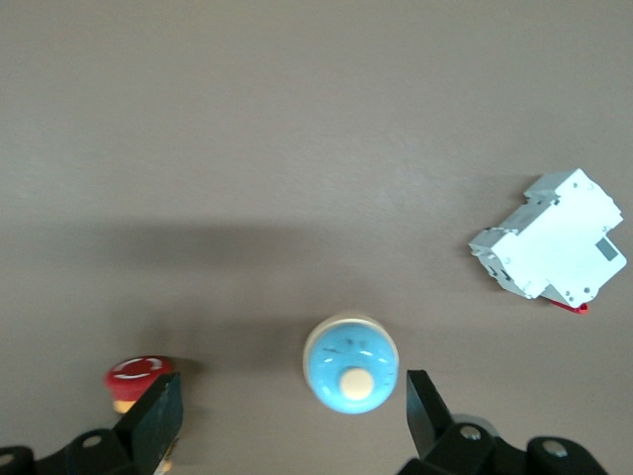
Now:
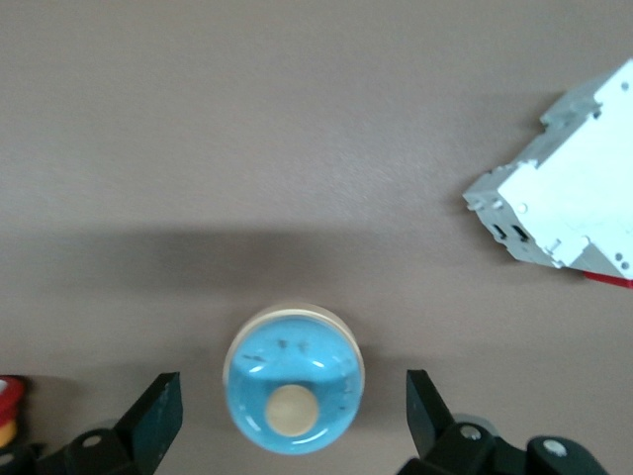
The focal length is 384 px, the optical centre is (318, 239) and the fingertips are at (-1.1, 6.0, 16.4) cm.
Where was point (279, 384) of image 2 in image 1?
[348, 367]
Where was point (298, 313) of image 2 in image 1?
[357, 321]
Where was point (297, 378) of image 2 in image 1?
[359, 363]
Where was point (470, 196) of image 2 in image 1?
[473, 246]
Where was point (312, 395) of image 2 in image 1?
[368, 374]
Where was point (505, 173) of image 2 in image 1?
[497, 236]
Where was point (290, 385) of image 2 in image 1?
[355, 368]
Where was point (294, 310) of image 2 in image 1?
[354, 319]
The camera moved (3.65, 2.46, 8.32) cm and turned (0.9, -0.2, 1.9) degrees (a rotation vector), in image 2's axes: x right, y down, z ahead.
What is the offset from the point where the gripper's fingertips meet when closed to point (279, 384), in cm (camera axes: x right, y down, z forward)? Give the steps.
Match in image 1: (348, 367)
Lens distortion: small
Corrected for the turn = (348, 367) rotated by (-0.9, 0.2, -1.9) degrees = (354, 373)
Parallax in x = 354 − 279 = 75 px
Pixels from centre = 354 − 318 = 36 px
Depth = (focal length × move right − pixels from centre × move ahead) / parallax = (384 × 3.65 − 36 × 8.32) / 75 = (1401.6 − 299.52) / 75 = 1102.08 / 75 = 14.7 cm
Right of the camera = (x − centre x) × depth / focal length = (279 − 318) × 14.7 / 384 = -1.5 cm
Down from the camera = (y − centre y) × depth / focal length = (384 − 239) × 14.7 / 384 = 5.6 cm
From the fingertips = (right, down, depth) − fingertips = (-1.5, 5.6, 14.7) − (-1.1, 6.0, 16.4) = (-0.4, -0.4, -1.7) cm
Between the fingers? yes
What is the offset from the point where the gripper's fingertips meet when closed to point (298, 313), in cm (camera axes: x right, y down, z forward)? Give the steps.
Match in image 1: (357, 321)
Lens distortion: small
Corrected for the turn = (357, 321) rotated by (-0.9, 0.2, -1.9) degrees = (361, 326)
Parallax in x = 361 − 298 = 63 px
Pixels from centre = 361 − 318 = 43 px
Depth = (focal length × move right − pixels from centre × move ahead) / parallax = (384 × 3.65 − 43 × 8.32) / 63 = (1401.6 − 357.76) / 63 = 1043.84 / 63 = 16.6 cm
Right of the camera = (x − centre x) × depth / focal length = (298 − 318) × 16.6 / 384 = -0.9 cm
Down from the camera = (y − centre y) × depth / focal length = (313 − 239) × 16.6 / 384 = 3.2 cm
From the fingertips = (right, down, depth) − fingertips = (-0.9, 3.2, 16.6) − (-1.1, 6.0, 16.4) = (0.2, -2.8, 0.2) cm
Between the fingers? no
